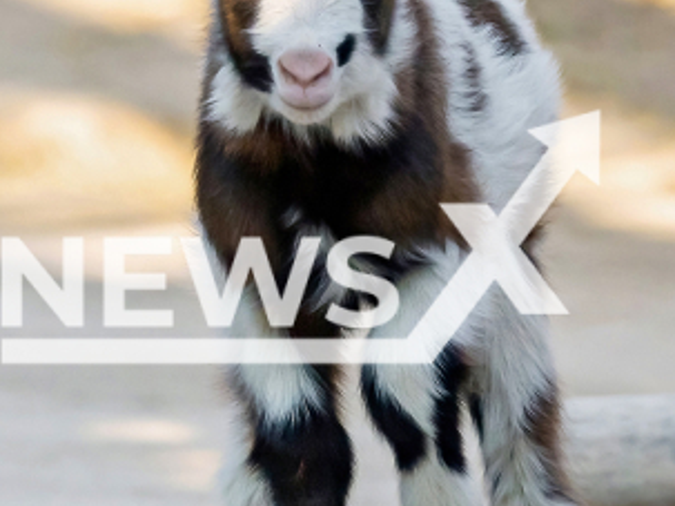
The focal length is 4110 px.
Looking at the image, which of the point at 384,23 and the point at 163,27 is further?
the point at 163,27

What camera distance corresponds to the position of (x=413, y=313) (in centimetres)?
778

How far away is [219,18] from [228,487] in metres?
0.95

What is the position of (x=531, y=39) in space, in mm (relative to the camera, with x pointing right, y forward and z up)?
(445, 9436, 491)

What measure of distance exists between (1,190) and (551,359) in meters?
13.9

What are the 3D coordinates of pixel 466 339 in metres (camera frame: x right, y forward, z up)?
(0.25, 7.97, -0.17)

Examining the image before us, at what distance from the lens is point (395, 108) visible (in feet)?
26.1

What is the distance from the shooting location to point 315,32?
7701 millimetres

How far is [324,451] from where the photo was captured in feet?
24.4

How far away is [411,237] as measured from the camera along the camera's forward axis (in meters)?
7.85

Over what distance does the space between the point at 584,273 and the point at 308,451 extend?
13548 millimetres

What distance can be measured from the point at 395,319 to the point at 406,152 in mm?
352

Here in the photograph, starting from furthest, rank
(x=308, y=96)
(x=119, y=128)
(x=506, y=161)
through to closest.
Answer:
(x=119, y=128) → (x=506, y=161) → (x=308, y=96)

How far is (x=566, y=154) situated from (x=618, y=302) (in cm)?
1064

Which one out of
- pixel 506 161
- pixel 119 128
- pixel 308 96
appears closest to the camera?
pixel 308 96

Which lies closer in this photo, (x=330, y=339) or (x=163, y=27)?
(x=330, y=339)

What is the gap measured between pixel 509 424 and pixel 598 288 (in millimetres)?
11985

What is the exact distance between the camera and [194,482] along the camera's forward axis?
46.8ft

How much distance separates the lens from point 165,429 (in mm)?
15547

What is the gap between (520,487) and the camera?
27.6ft

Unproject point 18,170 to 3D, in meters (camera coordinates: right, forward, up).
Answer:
(-1.77, 22.81, 0.46)

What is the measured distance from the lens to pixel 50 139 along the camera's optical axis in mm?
23020

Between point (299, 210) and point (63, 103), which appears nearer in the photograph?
point (299, 210)
